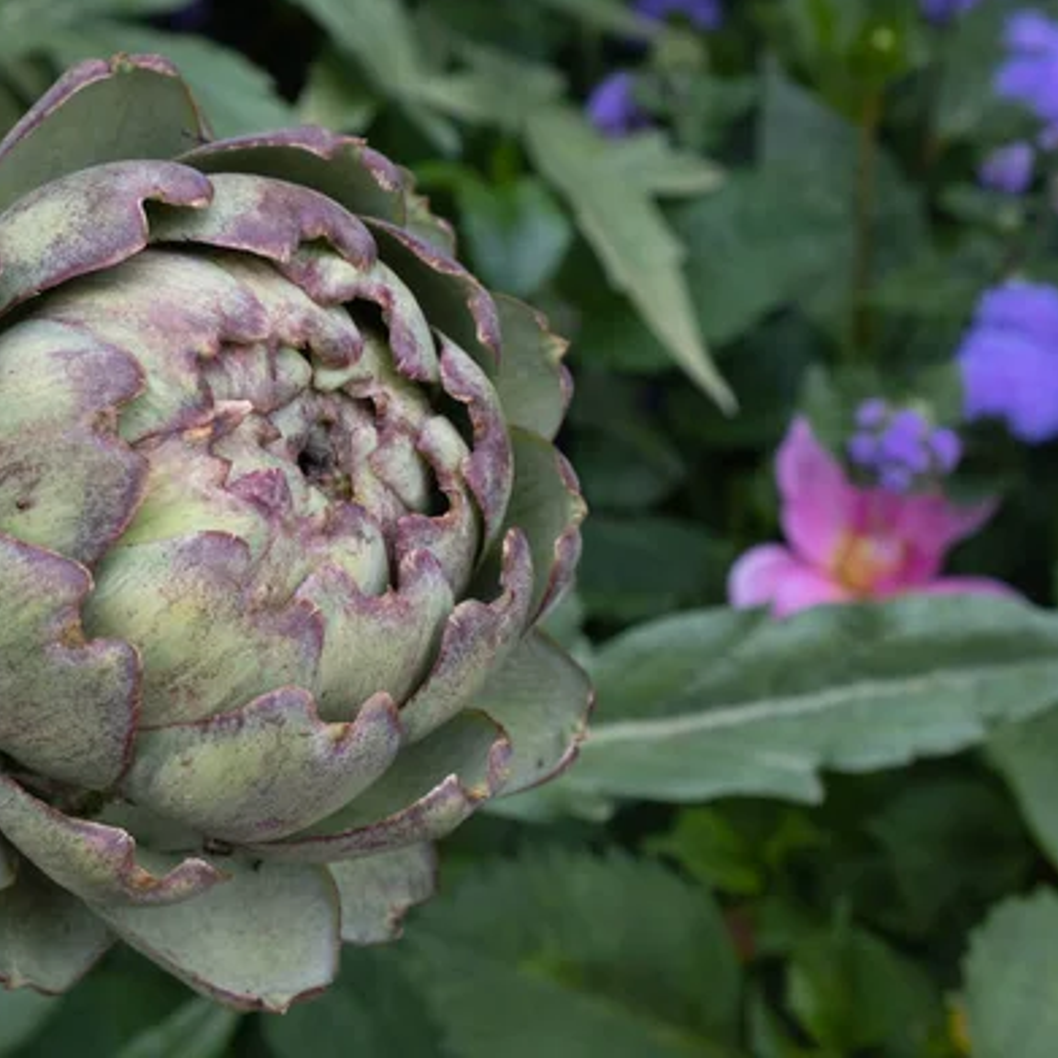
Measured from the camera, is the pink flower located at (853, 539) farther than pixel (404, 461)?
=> Yes.
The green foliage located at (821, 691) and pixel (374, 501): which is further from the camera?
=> The green foliage located at (821, 691).
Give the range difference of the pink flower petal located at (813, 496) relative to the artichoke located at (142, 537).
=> About 6.8 in.
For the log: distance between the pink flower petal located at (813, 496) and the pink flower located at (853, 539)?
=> About 0.6 in.
